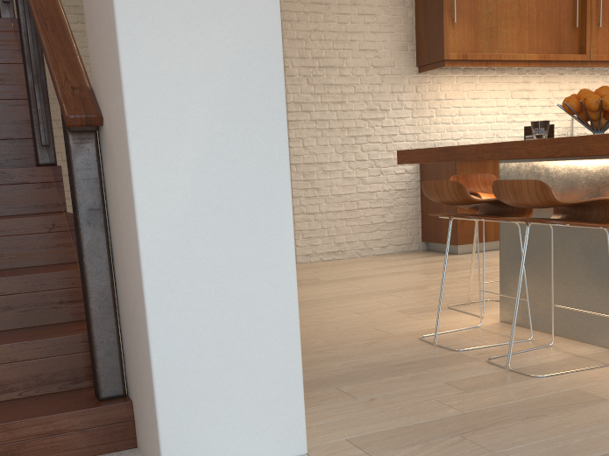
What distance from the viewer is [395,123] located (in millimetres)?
7260

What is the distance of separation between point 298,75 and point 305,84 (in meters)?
0.10

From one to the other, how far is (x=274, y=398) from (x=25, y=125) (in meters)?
1.89

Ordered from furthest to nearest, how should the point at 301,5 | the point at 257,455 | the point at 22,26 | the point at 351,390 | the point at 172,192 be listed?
the point at 301,5 > the point at 22,26 > the point at 351,390 > the point at 257,455 > the point at 172,192

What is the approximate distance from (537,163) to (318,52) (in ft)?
11.8

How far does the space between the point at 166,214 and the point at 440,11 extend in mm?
5403

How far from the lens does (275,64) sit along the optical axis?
2175mm

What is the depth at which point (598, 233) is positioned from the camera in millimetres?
3337

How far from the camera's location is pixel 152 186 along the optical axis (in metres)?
2.05

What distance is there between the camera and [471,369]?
3.10 m

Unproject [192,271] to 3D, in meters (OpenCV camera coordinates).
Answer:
(-0.31, 0.12, 2.10)

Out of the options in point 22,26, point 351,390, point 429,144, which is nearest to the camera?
point 351,390

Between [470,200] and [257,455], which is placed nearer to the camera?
[257,455]

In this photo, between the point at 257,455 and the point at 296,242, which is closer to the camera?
the point at 257,455

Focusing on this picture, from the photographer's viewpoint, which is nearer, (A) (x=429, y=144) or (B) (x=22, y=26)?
(B) (x=22, y=26)

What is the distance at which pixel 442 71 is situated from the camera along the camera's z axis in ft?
24.4

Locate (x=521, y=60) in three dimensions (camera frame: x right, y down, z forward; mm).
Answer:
(2004, -1524, 7264)

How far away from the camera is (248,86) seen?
215 centimetres

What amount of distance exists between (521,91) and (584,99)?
4.53 metres

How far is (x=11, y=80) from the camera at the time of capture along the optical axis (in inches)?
152

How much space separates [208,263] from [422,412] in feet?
3.23

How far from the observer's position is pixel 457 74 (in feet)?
24.6

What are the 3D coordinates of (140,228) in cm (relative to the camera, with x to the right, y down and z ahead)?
(-43, 0, 204)
